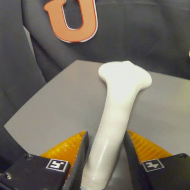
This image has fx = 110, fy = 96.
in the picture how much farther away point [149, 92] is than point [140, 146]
8.3 cm
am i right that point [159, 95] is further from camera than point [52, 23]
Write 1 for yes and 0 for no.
0
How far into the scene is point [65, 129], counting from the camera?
14.3 cm
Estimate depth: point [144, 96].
16.7 cm
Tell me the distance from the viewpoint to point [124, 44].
35.7 cm
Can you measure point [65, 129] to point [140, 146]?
9.8 cm
